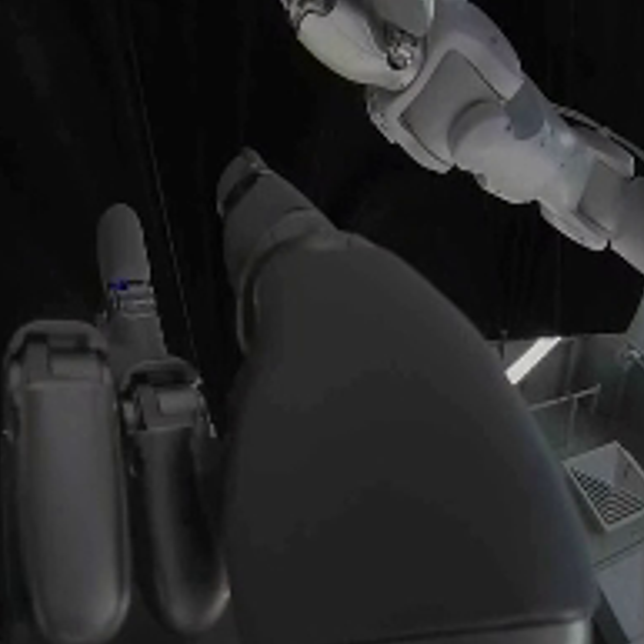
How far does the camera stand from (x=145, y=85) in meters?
0.734

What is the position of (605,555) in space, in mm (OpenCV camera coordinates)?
(1705, 1081, 2279)

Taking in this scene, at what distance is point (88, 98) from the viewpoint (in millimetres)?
661

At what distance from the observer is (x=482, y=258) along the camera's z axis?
1428 millimetres

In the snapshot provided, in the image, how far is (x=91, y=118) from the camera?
26.70 inches

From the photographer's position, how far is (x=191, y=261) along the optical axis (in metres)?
0.971

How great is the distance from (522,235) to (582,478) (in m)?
1.807

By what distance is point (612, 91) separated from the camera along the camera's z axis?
1.237 metres

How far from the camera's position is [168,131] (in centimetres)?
80.7

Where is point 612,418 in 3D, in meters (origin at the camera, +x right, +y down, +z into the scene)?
(2.086, 0.549, 2.870)

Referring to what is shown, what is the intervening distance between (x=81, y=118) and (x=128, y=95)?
0.315 ft

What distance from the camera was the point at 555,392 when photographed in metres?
2.936

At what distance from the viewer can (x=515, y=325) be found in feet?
5.100

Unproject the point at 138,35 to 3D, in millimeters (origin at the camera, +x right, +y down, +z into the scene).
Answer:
(-314, -415, 684)
